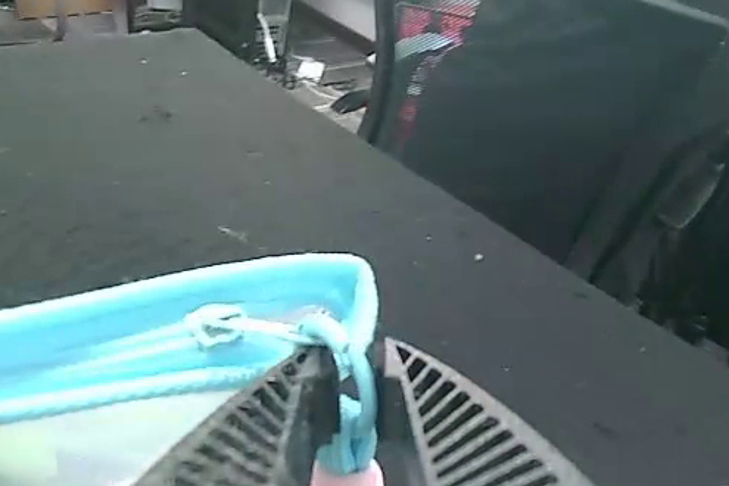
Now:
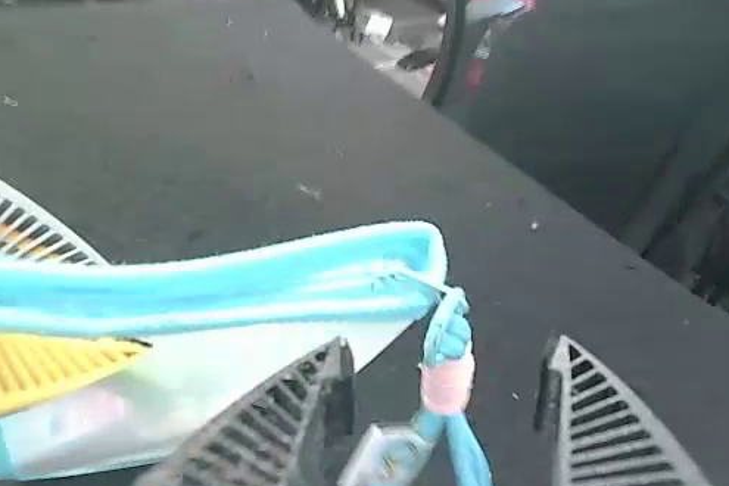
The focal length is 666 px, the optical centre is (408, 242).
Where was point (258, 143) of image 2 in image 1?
[176, 184]
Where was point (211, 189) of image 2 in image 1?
[122, 235]
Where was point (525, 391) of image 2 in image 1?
hidden
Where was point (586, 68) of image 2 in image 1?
[519, 99]
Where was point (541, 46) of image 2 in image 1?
[472, 79]
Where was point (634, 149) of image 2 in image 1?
[571, 178]
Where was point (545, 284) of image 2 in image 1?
[493, 318]
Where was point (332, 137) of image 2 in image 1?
[257, 175]
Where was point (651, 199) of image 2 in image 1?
[592, 227]
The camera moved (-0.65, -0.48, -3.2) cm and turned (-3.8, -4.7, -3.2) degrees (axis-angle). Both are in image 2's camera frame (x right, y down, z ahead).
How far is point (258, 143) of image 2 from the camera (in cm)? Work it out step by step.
Same point in image 1: (176, 184)
Lens distortion: small
Without the rotation = (176, 184) rotated by (3.8, 4.7, 3.2) degrees = (239, 130)
Shift in x = 239 - 258 = -19 px
Pixels from centre = 239 - 408 = -169 px
Depth = (focal length * move right - pixels from centre * move ahead) / shift = (666 * (-0.65) - (-169) * (-3.2)) / (-19) = (-432.9 - 540.8) / (-19) = -973.7 / (-19) = 51.2 cm
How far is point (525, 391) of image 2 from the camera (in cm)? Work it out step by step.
Same point in image 1: hidden, so can't triangulate
Estimated depth ~ 39.1 cm
